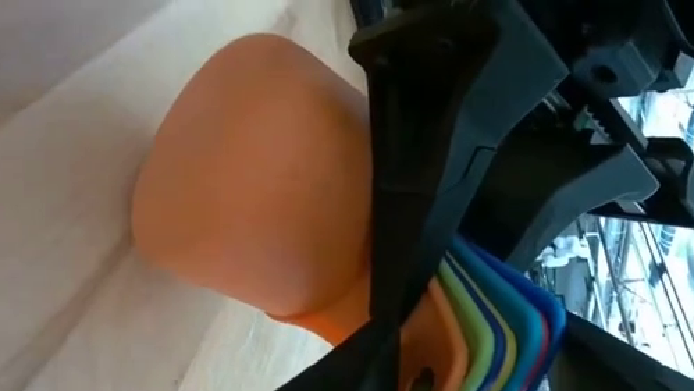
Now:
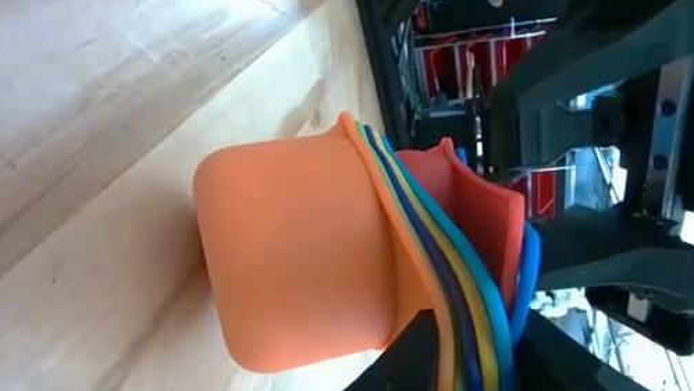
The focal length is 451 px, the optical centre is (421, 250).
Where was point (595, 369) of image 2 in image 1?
on the gripper
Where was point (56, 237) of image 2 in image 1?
out of view
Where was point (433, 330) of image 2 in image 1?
on the gripper
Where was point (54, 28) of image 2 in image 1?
out of view
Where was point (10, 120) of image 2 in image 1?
out of view
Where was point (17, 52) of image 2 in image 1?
out of view
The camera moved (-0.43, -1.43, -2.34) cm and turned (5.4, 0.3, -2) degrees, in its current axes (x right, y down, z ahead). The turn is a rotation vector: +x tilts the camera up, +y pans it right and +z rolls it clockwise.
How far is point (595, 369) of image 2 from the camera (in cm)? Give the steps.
In image 1: it moves with the camera, so can't triangulate
Depth by eye ≈ 7.2 cm
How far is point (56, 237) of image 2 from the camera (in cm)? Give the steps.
In image 1: out of view, so can't triangulate
Depth by eye ≈ 11.5 cm
